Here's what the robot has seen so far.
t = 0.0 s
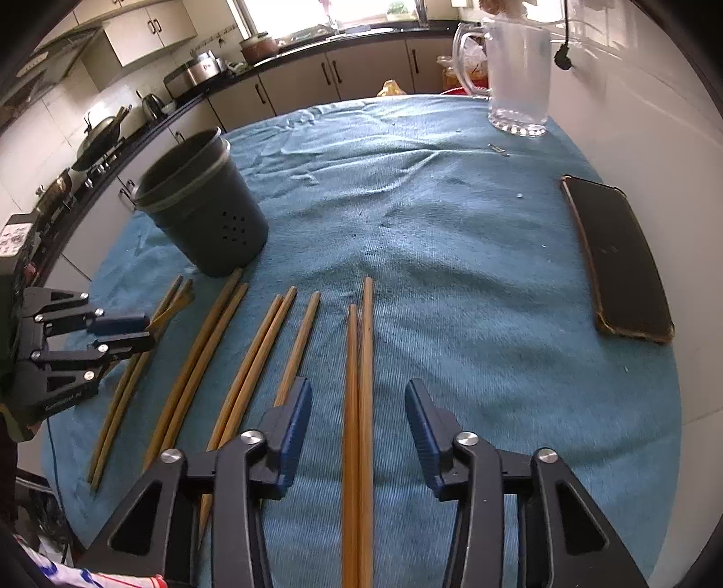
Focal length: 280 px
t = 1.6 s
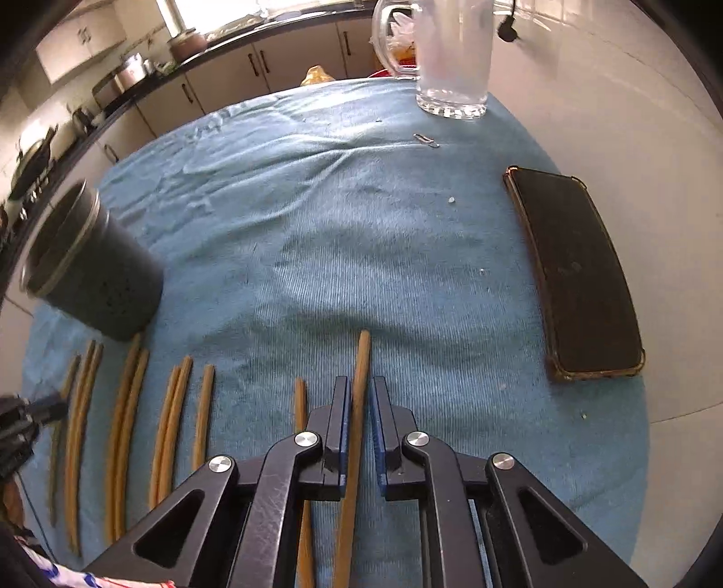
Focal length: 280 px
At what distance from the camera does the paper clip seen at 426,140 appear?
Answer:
203 mm
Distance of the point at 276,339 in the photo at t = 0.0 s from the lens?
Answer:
173 mm
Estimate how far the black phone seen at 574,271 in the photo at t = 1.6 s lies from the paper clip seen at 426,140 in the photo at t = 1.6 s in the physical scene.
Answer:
162 mm
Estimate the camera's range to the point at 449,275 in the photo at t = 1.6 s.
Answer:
148 mm
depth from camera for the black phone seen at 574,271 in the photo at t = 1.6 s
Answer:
129 mm
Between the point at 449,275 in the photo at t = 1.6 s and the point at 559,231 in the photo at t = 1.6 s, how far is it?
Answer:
88 mm
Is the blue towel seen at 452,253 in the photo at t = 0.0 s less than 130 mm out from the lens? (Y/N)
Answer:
N
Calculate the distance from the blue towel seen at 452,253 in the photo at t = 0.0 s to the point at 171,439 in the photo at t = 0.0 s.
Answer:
232 mm
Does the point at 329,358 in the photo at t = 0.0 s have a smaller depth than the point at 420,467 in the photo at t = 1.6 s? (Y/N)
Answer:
N
